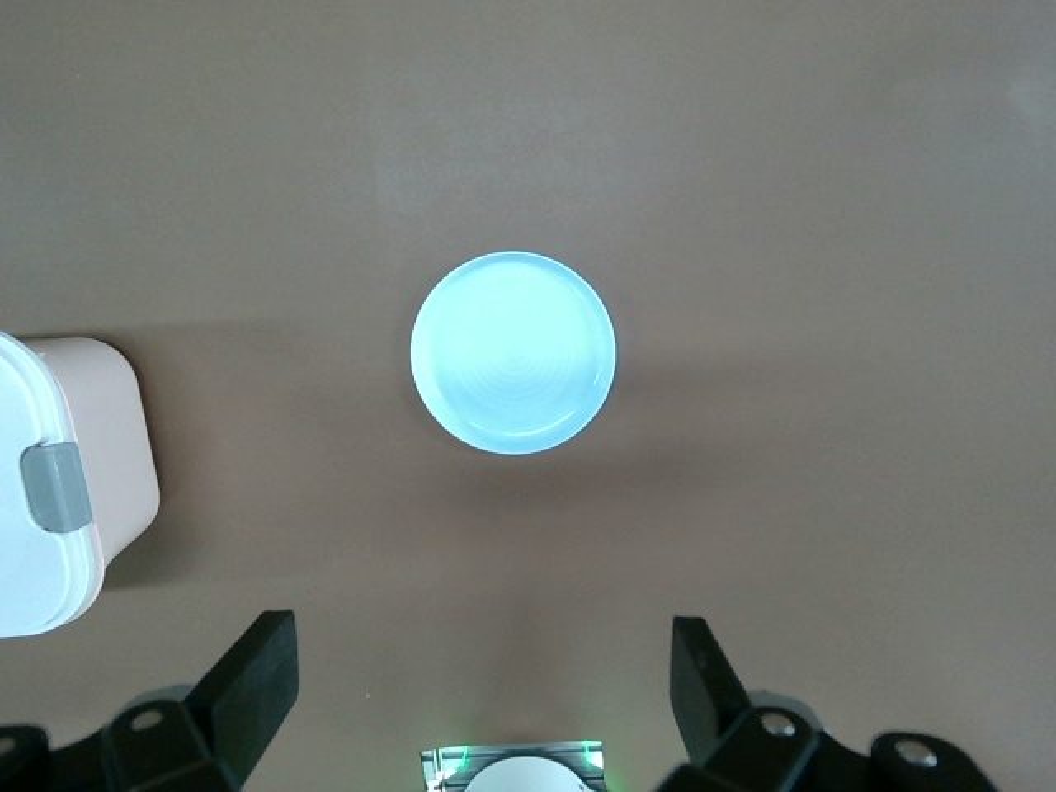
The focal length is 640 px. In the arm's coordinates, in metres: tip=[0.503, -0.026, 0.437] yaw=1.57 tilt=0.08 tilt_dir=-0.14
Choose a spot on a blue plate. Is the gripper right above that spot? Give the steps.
Blue plate: pixel (512, 339)
Going straight down, the gripper lands at: (520, 369)
Gap right in the picture ~ -0.007 m
Gap up in the picture ~ 0.028 m
Picture right, in the arm's axes = (cos(yaw), sin(yaw)) = (cos(1.57), sin(1.57)) = (0.001, 1.000)
Picture up, in the arm's axes = (-sin(yaw), cos(yaw)) = (-1.000, 0.001)
Move = gap right * picture right + gap up * picture up = -0.007 * (0.001, 1.000) + 0.028 * (-1.000, 0.001) = (-0.028, -0.007) m
Target = tip + move = (0.503, -0.026) + (-0.028, -0.007) = (0.475, -0.033) m
Length of the move = sqrt((-0.028)**2 + (-0.007)**2) = 0.029 m
Lined up (within 0.02 m)? 0.029 >= 0.02, so no
